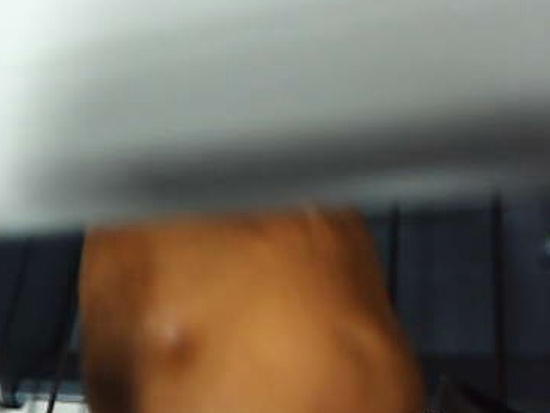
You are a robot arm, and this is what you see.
Less than 0.1 m between the lens and the spot at (104, 42)? Yes
Less than 0.27 m between the lens and the spot at (372, 263)? Yes
Less than 0.05 m between the lens and the spot at (356, 305)? No
Less than 0.024 m between the lens and the spot at (266, 167)? No
Less than 0.04 m between the lens and the spot at (353, 349)? No
Less than 0.05 m between the lens and the spot at (191, 250)? No
Could you estimate how far the spot at (168, 92) is from the camera? ~0.053 m
